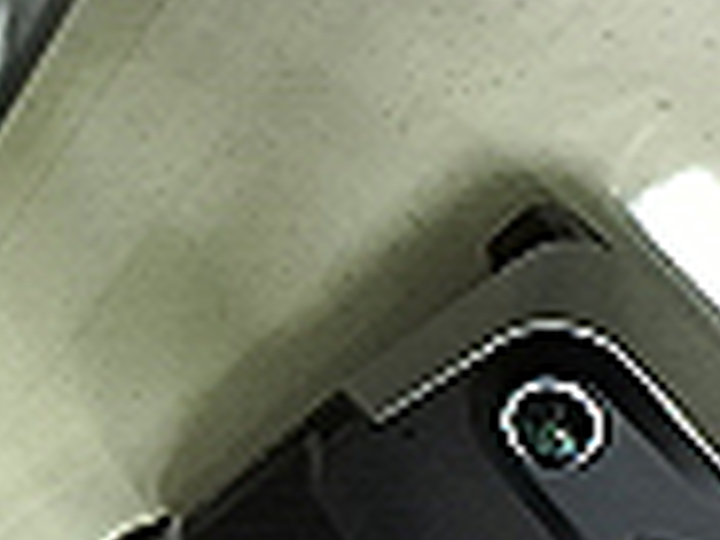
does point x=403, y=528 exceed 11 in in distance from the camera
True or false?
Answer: True
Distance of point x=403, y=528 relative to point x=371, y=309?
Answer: 12.1 in
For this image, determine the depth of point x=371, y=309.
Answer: 29.6 in
